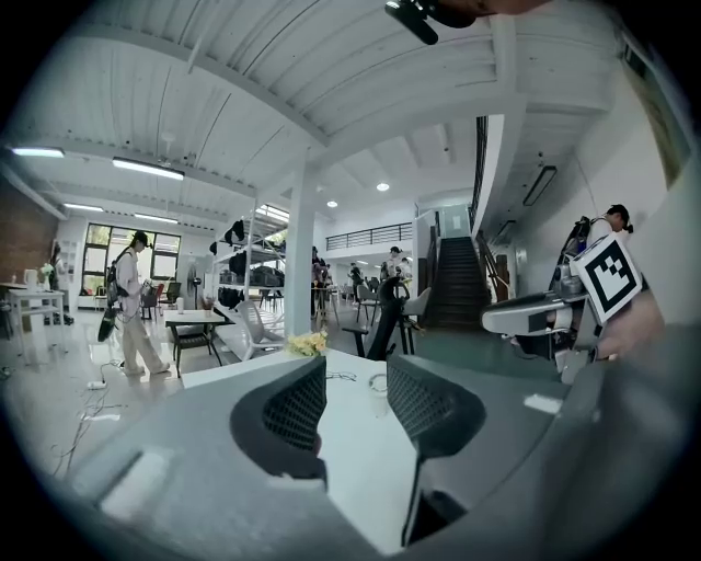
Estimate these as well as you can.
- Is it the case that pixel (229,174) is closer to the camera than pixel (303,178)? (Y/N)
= N
